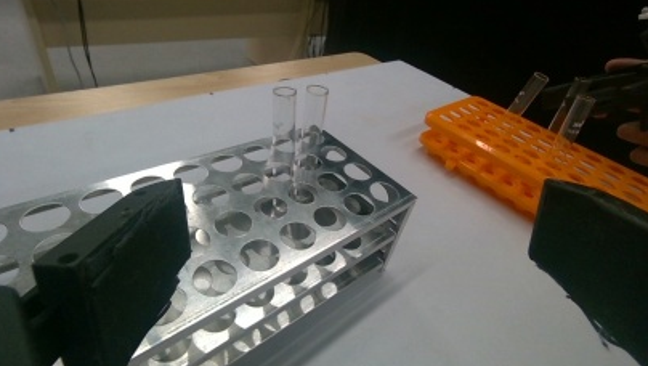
Query: What's the distance from my viewpoint to point 310,251?
a) 288 millimeters
b) 105 millimeters
c) 174 millimeters
d) 478 millimeters
Result: c
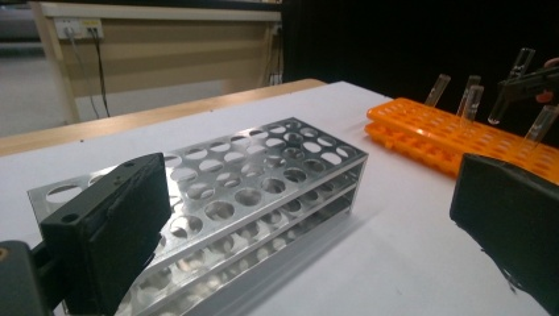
Query: What's the distance from my viewpoint to point 236,171?
a) 115 millimeters
b) 60 millimeters
c) 223 millimeters
d) 431 millimeters
Result: c
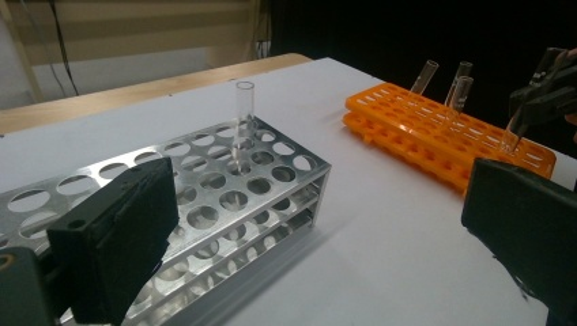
Query: What's the distance from my viewpoint to point 267,251?
a) 115 millimeters
b) 236 millimeters
Result: b
